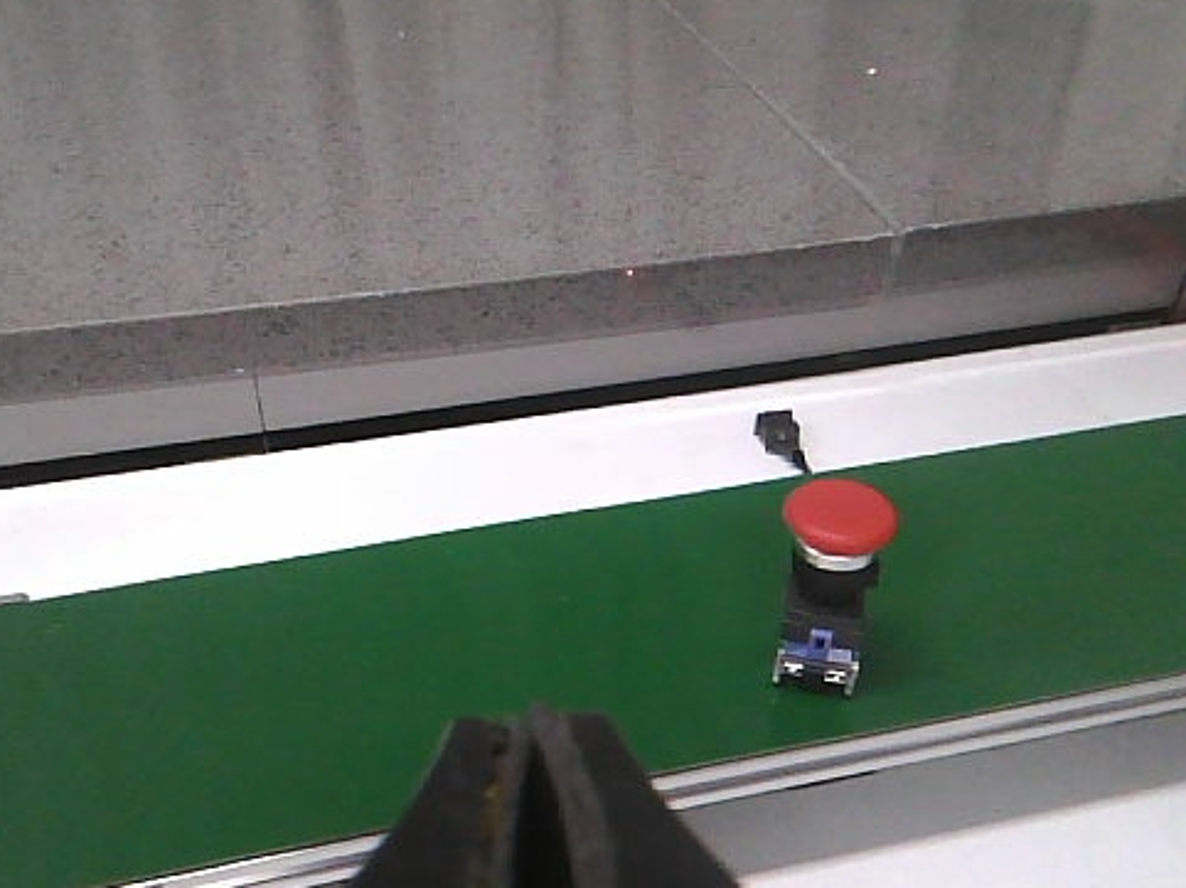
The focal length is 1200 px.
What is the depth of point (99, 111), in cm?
84.8
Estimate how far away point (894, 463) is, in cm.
55.6
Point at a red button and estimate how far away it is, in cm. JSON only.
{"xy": [835, 520], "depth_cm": 41.7}
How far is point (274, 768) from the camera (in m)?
0.429
